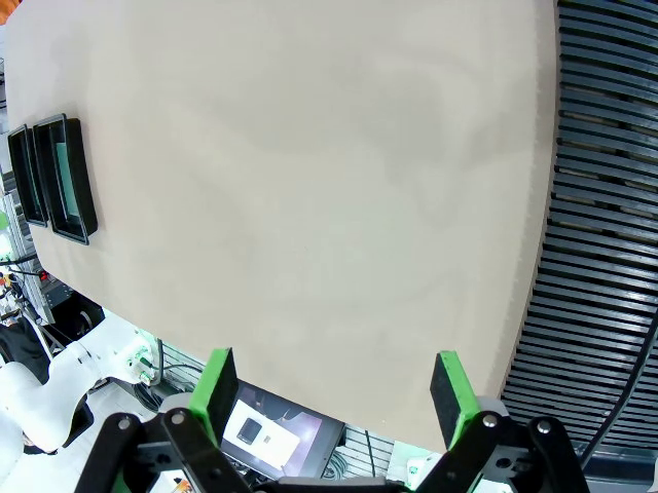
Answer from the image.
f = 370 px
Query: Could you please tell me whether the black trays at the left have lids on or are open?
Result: The black trays are open, with no lids on them.
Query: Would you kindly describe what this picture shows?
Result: A gripper with green and black fingers is held near a mostly bare beige surface with black trays at its left edge, a dark slatted structure on the right, and a white robot arm and other equipment at the lower left.
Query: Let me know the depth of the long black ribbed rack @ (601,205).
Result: I'd say 17.5 cm.
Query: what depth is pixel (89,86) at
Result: 35.8 cm.
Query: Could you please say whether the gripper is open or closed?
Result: The gripper is open, with its two fingers well apart.
